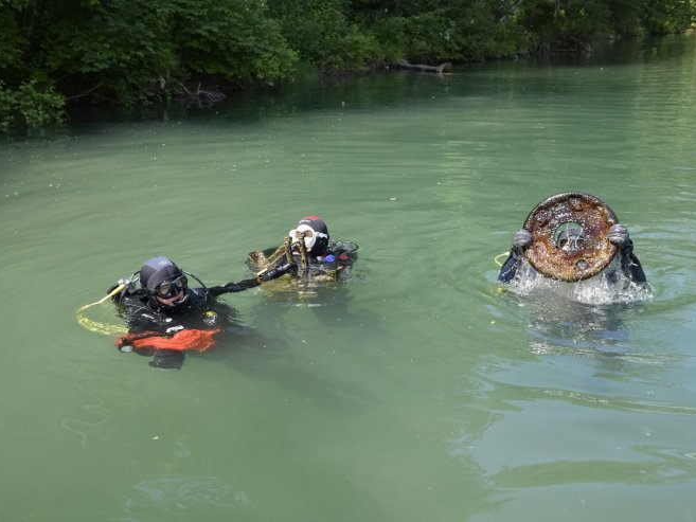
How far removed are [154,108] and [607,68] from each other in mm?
19501

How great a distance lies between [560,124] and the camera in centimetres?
1615

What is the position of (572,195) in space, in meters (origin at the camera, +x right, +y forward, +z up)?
(1.92, 6.39, 0.56)

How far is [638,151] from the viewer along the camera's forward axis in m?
12.8

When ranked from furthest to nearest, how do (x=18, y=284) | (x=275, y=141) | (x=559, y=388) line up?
(x=275, y=141)
(x=18, y=284)
(x=559, y=388)

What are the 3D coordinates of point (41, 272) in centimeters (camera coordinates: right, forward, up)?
(-320, 771, -12)

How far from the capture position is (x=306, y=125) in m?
17.2

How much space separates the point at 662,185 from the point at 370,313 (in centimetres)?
590

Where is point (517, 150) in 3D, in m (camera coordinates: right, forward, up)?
(3.01, 13.27, 1.96)

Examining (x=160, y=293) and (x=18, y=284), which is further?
(x=18, y=284)

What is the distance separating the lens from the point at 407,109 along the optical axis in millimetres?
19619

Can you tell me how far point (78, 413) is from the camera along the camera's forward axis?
5.01 m

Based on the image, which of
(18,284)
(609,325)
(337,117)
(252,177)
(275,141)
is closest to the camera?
(609,325)

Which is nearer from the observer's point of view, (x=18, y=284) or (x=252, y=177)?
(x=18, y=284)

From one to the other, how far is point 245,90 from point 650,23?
45.4 meters

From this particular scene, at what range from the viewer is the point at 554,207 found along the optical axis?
648 centimetres

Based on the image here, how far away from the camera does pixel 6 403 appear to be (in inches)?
203

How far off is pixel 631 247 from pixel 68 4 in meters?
18.0

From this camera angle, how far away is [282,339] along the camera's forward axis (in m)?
6.09

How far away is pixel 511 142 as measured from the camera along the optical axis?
14157 mm

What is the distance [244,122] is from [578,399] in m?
14.4

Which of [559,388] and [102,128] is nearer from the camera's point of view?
[559,388]

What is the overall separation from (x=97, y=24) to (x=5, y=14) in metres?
2.20
